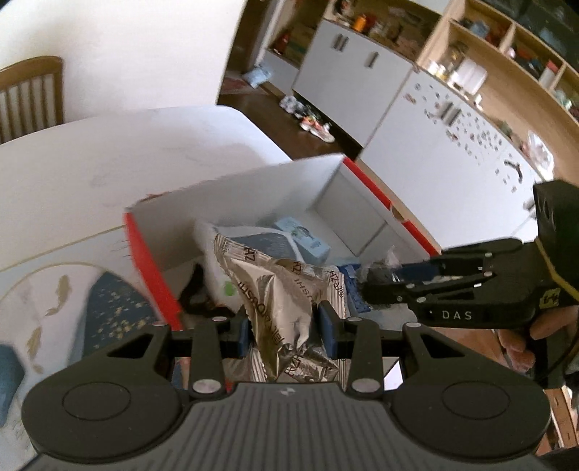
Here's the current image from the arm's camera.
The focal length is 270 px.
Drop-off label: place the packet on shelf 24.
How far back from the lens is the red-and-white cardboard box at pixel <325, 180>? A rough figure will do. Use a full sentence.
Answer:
Along the camera's viewing axis, the red-and-white cardboard box at pixel <325, 180> is 363 mm out.
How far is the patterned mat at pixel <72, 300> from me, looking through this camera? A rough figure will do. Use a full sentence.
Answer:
The distance between the lens and the patterned mat at pixel <72, 300> is 209 mm.
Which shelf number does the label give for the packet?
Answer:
The label says shelf 24.
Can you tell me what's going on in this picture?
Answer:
Black gripper jaws are at a crinkled silver packet over an open red-and-white box of assorted items on a table, while a hand in a black device reaches in from the right.
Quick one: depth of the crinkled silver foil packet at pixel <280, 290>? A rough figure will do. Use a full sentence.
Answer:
The estimated depth of the crinkled silver foil packet at pixel <280, 290> from the camera is 130 mm.
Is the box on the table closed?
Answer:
No, it's open.
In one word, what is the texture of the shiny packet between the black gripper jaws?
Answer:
Crinkled
